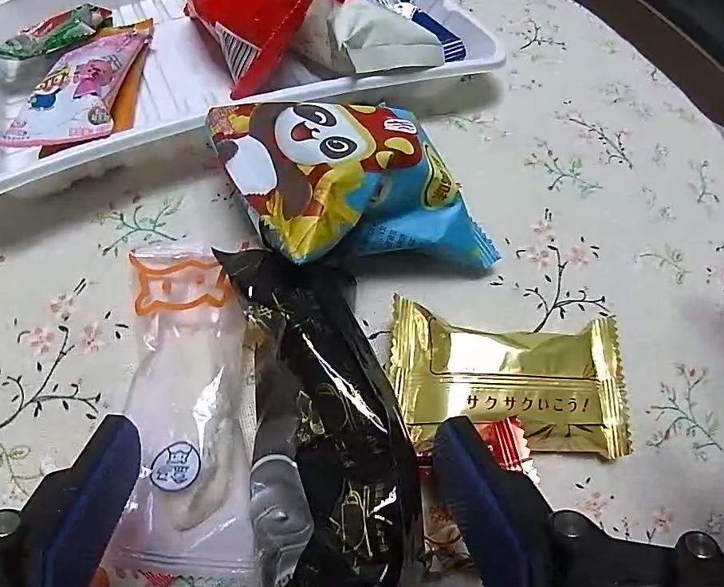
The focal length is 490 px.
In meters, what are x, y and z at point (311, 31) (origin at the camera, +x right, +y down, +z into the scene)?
(-0.019, -0.117, 0.198)

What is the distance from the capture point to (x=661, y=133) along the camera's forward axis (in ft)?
0.85

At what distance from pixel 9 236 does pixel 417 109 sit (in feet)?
0.64

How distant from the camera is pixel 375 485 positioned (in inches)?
4.21

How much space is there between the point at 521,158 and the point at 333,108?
0.11 meters

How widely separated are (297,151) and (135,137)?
6.5 cm

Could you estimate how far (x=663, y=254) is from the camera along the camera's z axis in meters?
0.20

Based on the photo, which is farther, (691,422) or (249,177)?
(691,422)

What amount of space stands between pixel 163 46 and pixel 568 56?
0.26 m

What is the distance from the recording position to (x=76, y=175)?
16.8cm

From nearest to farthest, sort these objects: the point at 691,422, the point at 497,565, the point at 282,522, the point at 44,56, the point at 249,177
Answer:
the point at 497,565, the point at 282,522, the point at 249,177, the point at 691,422, the point at 44,56

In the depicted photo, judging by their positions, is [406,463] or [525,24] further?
[525,24]

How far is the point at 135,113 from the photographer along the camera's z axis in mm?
203

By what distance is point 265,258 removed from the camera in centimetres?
13.7

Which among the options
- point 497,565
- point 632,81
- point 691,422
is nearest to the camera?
point 497,565

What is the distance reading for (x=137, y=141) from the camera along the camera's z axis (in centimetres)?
15.9

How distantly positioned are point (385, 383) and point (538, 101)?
0.670ft

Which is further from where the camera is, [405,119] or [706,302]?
[706,302]

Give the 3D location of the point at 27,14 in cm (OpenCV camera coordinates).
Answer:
(-20.5, -18.3, 22.3)

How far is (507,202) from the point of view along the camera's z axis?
205 mm

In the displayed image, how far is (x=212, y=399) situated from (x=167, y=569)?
53 mm

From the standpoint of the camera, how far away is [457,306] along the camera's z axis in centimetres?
17.4

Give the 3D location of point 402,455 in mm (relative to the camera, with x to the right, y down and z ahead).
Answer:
(10, 38, 111)
